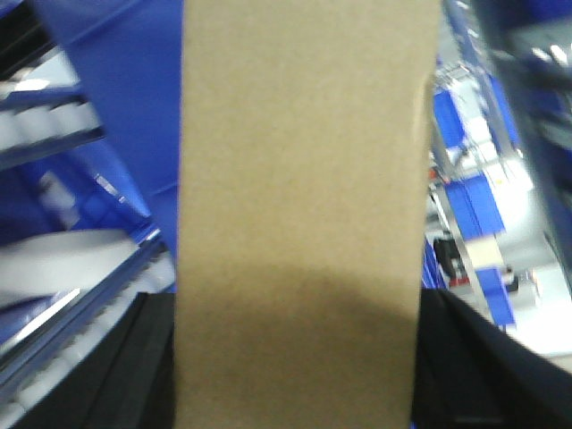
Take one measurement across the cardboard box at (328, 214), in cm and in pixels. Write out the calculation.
Real span ≈ 4.8 cm
Opposite edges: (180, 210), (423, 217)
Span in the image = √((423 − 180)² + (217 − 210)²) = 243 px
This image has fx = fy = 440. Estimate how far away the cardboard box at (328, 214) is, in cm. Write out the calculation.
Distance from the camera = focal length × real span ÷ span in the image = 440 × 4.8 ÷ 243 = 8.7 cm
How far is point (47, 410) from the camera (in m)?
0.066
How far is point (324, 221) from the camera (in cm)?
8.7
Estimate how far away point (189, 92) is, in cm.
8.8
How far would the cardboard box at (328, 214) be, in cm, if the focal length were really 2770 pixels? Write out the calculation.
Distance from the camera = focal length × real span ÷ span in the image = 2770 × 4.8 ÷ 243 = 54.7 cm
